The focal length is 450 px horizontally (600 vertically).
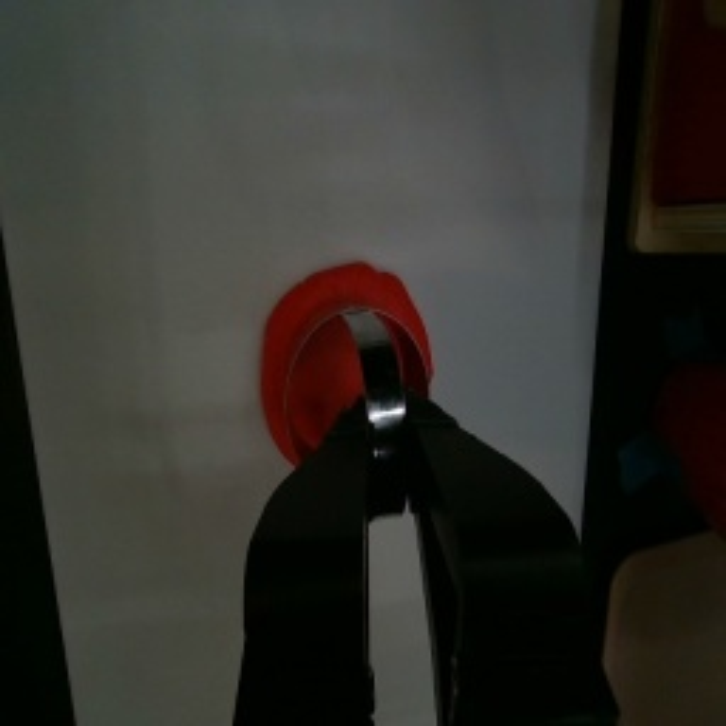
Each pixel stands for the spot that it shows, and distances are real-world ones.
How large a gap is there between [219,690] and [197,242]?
6.92 inches

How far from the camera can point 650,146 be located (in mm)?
226

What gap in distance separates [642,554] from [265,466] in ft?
0.770

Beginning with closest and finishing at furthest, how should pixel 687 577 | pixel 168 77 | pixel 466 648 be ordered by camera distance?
1. pixel 466 648
2. pixel 168 77
3. pixel 687 577

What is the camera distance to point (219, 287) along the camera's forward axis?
202mm

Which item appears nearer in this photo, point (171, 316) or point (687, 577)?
point (171, 316)

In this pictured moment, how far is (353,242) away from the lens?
0.689ft

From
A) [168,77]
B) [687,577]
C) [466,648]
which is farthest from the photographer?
[687,577]

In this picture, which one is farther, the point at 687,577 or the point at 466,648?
the point at 687,577

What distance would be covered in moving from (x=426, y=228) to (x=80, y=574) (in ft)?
0.684

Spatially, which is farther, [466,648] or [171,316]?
[171,316]

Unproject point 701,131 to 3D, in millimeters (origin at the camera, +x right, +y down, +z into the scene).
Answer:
(157, -80, 204)

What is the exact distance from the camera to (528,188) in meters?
0.223

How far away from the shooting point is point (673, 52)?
0.215 m

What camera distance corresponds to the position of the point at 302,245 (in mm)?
206

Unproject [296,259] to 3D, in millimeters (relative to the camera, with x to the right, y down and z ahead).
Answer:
(-31, -36, 206)

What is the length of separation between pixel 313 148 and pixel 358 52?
3.8 cm

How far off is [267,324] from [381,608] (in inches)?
5.23

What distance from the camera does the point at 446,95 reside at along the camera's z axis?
207 mm

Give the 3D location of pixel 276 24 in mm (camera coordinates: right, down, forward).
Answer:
(-37, -108, 188)

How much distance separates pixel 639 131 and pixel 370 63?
14.4cm

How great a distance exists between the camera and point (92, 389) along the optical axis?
19.8cm

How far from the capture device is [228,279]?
0.662ft
